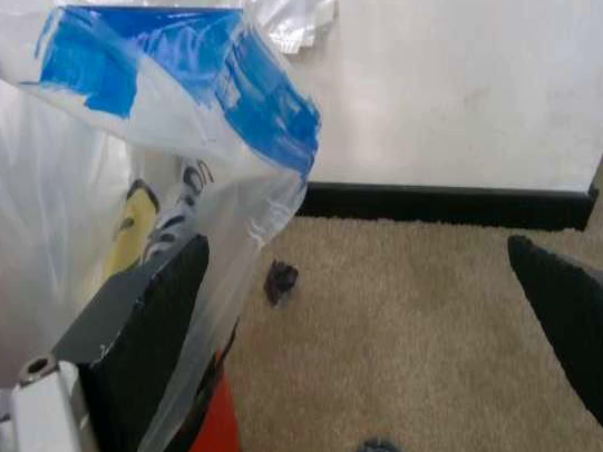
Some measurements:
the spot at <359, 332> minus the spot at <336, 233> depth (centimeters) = -10.2
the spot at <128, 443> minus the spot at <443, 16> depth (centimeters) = -33.8
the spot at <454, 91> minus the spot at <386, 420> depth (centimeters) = 6.5
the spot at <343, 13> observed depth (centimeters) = 43.4
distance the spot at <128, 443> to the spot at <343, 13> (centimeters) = 43.1
